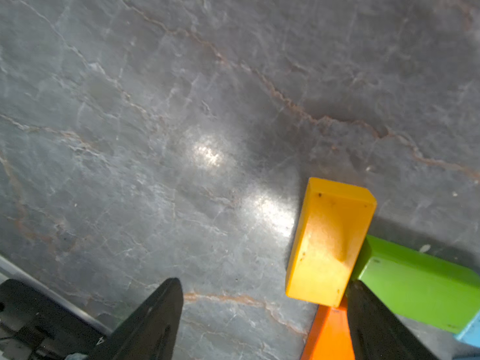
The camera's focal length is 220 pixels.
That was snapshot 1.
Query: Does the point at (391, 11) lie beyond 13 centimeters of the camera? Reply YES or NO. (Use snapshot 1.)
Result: NO
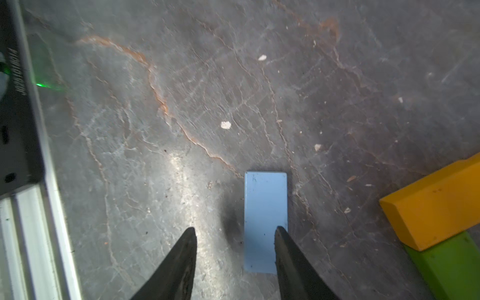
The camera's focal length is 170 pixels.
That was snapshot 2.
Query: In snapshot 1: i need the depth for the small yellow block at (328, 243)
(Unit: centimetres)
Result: 10.0 centimeters
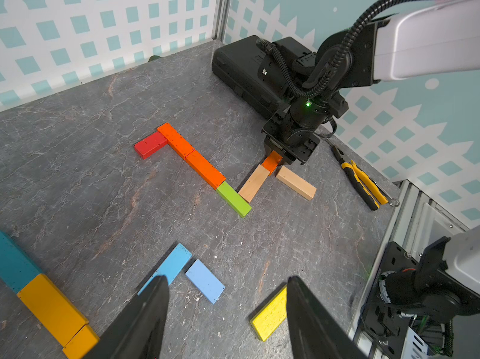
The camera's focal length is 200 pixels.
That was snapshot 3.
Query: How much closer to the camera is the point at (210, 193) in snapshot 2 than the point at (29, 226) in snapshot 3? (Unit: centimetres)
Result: 15.2 centimeters
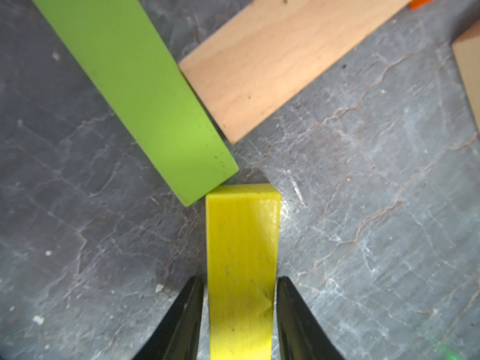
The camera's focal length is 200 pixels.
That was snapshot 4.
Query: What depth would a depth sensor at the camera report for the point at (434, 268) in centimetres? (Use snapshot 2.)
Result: 10.0 centimeters
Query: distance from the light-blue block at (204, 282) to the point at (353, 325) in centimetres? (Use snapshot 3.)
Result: 26.3 centimeters
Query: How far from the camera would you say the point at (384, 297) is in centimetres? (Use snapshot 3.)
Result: 38.5 centimeters
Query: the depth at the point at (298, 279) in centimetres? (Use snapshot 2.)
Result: 6.1 centimeters
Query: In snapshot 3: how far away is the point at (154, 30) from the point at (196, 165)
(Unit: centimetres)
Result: 41.3 centimeters
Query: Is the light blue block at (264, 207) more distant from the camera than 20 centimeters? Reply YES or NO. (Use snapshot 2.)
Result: NO
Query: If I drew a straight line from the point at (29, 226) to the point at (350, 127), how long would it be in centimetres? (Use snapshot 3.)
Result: 74.1 centimeters
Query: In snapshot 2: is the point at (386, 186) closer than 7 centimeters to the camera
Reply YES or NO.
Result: NO
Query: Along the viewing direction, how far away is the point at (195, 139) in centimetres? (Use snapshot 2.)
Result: 13.6 centimeters
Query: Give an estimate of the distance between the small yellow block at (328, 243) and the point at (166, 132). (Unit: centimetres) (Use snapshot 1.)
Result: 9.4 centimeters
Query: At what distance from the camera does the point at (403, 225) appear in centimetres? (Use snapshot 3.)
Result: 50.2 centimeters
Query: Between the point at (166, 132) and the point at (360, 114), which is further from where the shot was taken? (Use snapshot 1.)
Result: the point at (166, 132)
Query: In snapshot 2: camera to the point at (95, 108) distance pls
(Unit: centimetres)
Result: 14.7 centimeters
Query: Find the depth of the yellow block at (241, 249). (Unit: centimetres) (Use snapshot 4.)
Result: 7.9 centimeters
